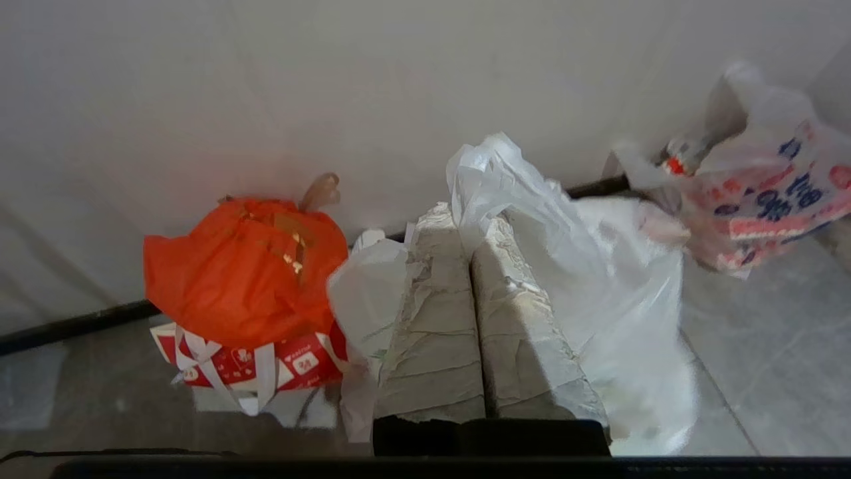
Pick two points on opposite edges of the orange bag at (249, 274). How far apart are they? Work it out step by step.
Real span: about 19.7 cm
Edges: (234, 198), (263, 344)
Span in the image = sqrt((263 - 234)^2 + (344 - 198)^2) = 149 px
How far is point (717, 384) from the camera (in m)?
0.707
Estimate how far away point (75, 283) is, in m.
0.678
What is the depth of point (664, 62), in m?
0.643
